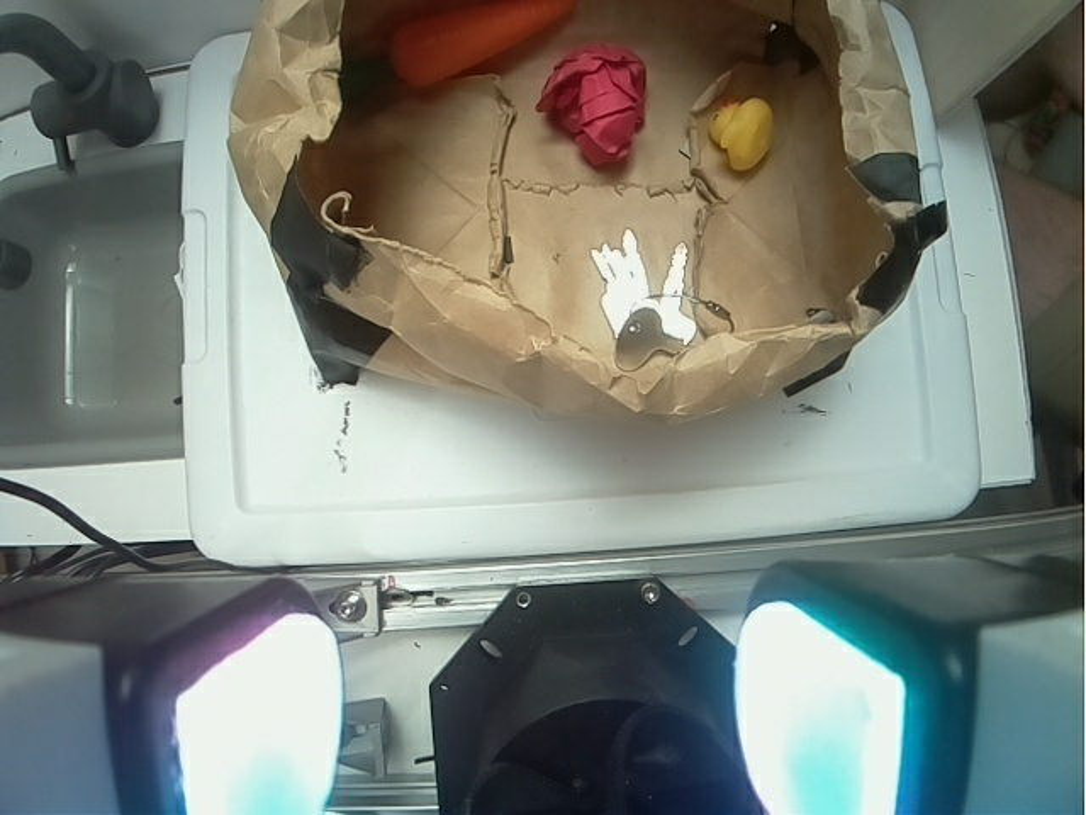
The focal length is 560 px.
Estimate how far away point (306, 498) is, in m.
0.28
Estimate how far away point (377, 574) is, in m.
0.28
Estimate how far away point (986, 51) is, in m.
0.24
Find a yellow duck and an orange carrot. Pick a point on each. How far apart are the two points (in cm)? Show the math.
Yellow duck: pixel (740, 128), depth: about 26.7 cm
Orange carrot: pixel (438, 46), depth: about 27.3 cm
Difference across the image: about 15.6 cm
Depth difference = 27.3 - 26.7 = 0.6 cm
Total distance = sqrt(difference across the image^2 + depth difference^2) = sqrt(15.6^2 + 0.6^2) = 15.6 cm
